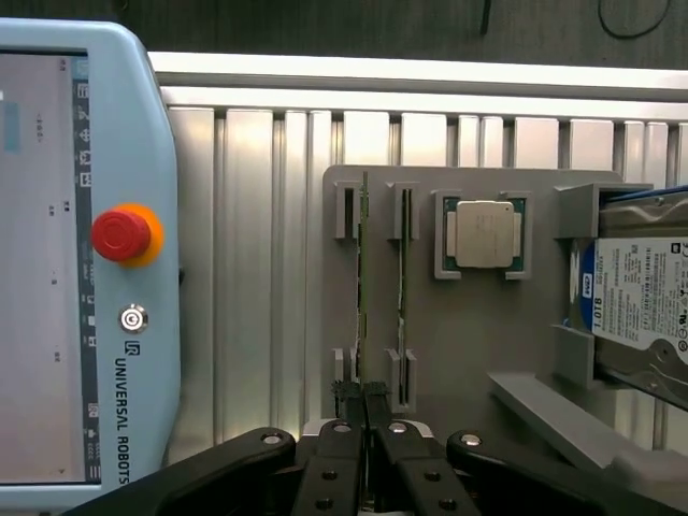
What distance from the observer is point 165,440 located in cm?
26.2

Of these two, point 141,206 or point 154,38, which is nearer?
point 141,206

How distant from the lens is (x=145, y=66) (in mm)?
246

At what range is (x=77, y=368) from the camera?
0.839 ft

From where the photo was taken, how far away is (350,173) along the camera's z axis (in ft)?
0.932

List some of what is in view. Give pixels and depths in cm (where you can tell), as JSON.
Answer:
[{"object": "silver processor chip", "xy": [484, 232], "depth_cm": 27.4}, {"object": "grey holder", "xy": [472, 355], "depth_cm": 29.1}, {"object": "ram", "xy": [361, 280]}, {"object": "hard drive", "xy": [646, 312], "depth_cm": 21.7}, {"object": "teach pendant", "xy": [86, 246], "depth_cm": 25.0}]

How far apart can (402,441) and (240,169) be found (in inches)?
9.06

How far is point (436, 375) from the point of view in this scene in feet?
0.952

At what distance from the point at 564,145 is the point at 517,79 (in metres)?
0.058

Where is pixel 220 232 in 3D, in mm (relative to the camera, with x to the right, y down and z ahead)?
(-83, -21, 289)

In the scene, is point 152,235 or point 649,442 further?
point 649,442

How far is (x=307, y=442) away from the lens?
4.19 inches

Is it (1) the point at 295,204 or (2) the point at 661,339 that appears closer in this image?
(2) the point at 661,339

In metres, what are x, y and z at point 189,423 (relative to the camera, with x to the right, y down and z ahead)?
(-0.106, 0.111, 0.291)

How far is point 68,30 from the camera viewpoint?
237 millimetres

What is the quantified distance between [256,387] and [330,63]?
228 millimetres

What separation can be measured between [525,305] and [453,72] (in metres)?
0.169

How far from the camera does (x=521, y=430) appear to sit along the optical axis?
0.294 metres
